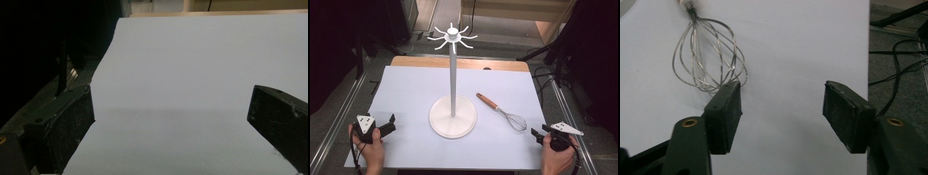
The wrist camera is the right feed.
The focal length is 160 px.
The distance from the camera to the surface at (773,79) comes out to 6 inches.
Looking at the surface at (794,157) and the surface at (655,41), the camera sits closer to the surface at (794,157).
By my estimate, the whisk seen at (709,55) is 7 inches from the camera.
